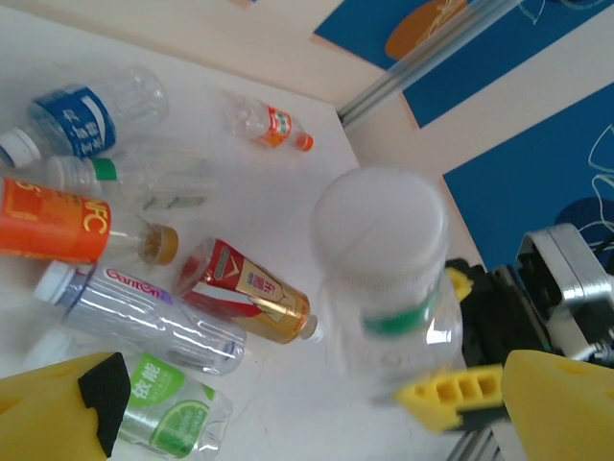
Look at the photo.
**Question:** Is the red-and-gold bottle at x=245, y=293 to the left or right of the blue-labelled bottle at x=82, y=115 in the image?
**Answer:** right

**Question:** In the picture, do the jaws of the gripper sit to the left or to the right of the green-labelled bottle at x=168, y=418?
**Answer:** right

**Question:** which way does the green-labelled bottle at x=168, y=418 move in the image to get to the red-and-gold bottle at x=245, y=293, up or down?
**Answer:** up

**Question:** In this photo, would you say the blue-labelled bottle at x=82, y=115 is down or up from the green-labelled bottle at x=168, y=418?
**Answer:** up

